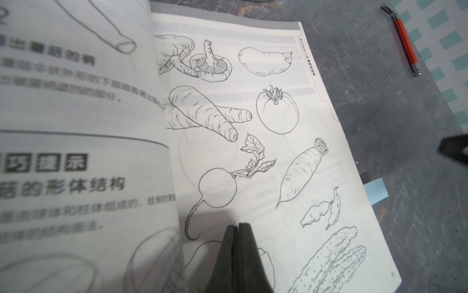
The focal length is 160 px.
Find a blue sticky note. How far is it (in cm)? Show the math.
Pixel: (376, 189)
Opposite edges: (372, 181), (380, 200)
Span in pixels = sqrt((380 - 372)^2 + (200 - 181)^2) = 21 px
Actual span: about 2.1 cm
Distance = focal length * actual span / span in pixels = 160 * 2.1 / 21 = 16.0 cm
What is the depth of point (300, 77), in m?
0.17
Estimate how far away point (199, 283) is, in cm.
9.0
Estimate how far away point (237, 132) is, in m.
0.12
